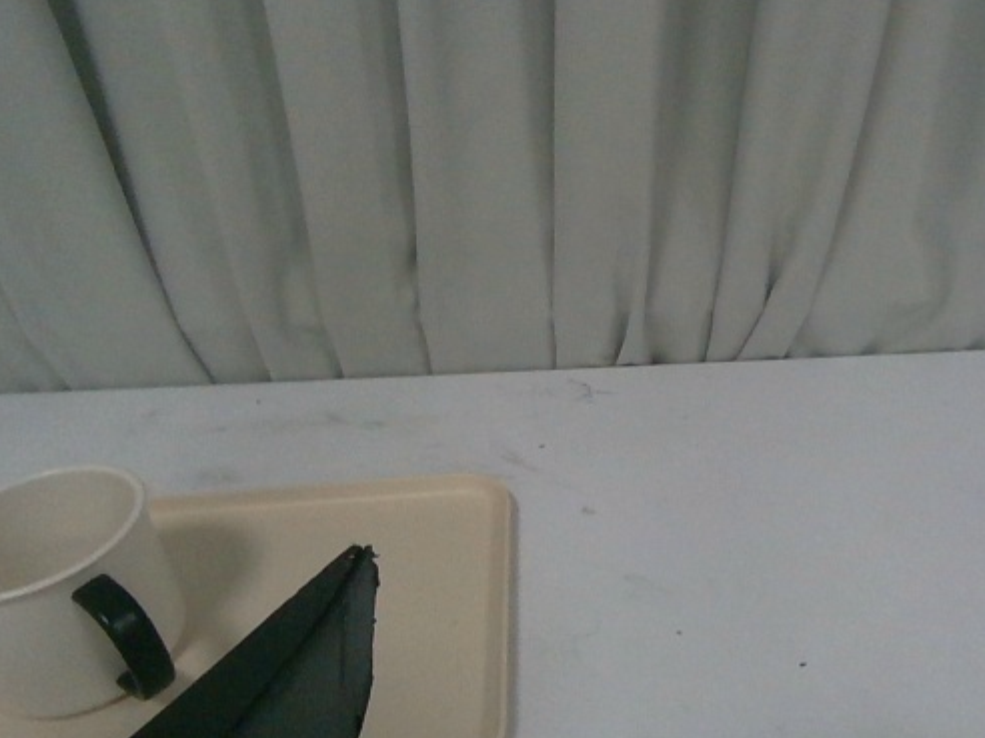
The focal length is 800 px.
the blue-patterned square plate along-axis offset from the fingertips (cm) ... Not in the image.
required vertical fingertip shift to the mug near (x=53, y=585), wrist frame (cm; positive means up) ... -17.8
